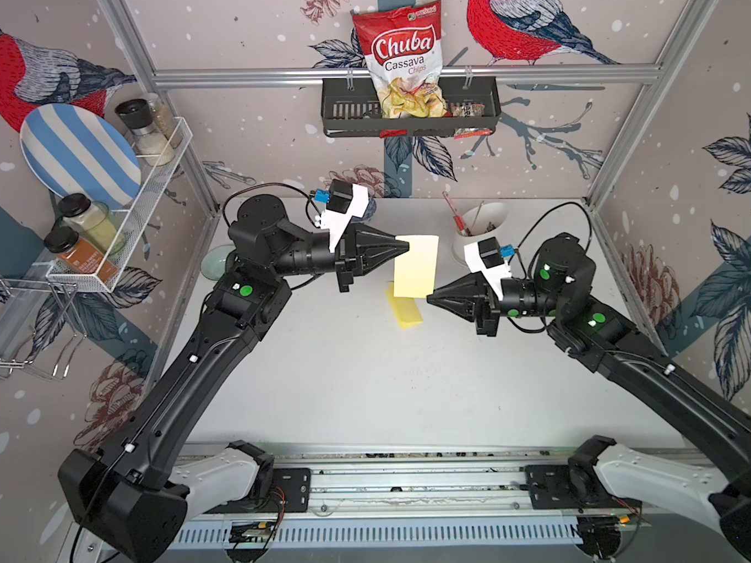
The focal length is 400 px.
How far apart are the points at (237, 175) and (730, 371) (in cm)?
128.8
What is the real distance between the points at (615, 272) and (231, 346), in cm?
103.6
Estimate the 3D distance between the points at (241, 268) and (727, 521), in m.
0.631
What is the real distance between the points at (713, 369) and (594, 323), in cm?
53.6
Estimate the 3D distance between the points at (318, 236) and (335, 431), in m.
0.512
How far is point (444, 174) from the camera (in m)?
1.232
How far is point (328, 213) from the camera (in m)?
0.497
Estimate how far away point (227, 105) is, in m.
1.042
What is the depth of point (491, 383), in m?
0.884
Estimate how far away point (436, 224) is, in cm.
115.6
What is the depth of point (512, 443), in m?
0.803
